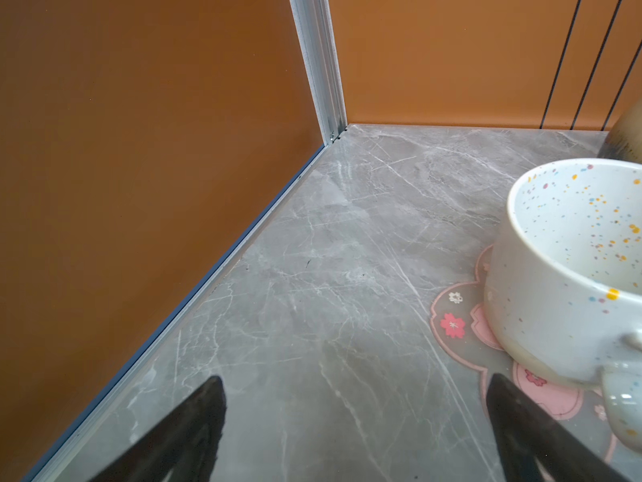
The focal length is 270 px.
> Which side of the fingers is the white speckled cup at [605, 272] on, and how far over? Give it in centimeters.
Right: 16.1 cm
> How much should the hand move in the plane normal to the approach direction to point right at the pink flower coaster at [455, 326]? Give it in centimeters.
Right: 7.1 cm, down: 5.5 cm
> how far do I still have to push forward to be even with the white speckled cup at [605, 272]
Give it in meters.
0.084 m
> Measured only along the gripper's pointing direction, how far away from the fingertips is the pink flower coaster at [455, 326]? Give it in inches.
3.4 in
